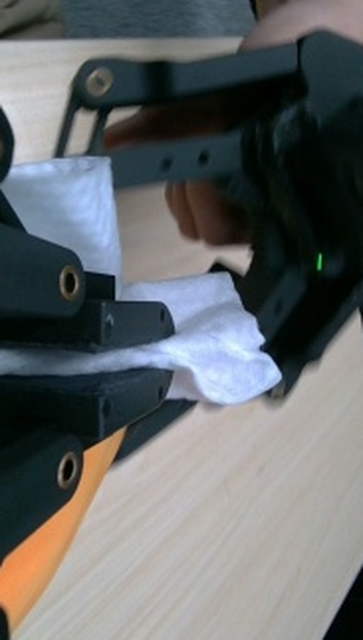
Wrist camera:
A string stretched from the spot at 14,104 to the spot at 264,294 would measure 17 centimetres.
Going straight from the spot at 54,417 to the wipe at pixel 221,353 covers 6 centimetres.
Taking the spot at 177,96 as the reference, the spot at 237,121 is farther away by 2 centimetres.
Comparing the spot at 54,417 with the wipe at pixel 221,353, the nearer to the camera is the spot at 54,417.
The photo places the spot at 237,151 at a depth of 12 centimetres.
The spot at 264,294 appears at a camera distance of 13 centimetres.
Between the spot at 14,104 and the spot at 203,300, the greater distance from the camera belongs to the spot at 14,104.
